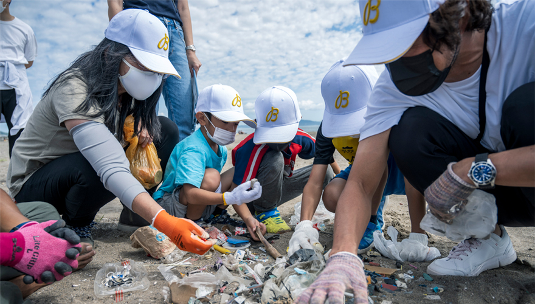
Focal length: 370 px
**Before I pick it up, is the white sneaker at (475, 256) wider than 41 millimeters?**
yes

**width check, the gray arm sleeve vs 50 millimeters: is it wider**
yes

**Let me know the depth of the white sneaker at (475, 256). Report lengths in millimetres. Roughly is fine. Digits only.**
986

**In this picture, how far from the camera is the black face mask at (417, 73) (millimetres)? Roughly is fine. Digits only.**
826

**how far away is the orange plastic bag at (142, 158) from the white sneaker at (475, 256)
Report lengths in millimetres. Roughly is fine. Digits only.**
1103

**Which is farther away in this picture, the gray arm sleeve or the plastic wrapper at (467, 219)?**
gray arm sleeve

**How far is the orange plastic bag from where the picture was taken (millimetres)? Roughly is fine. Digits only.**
1328

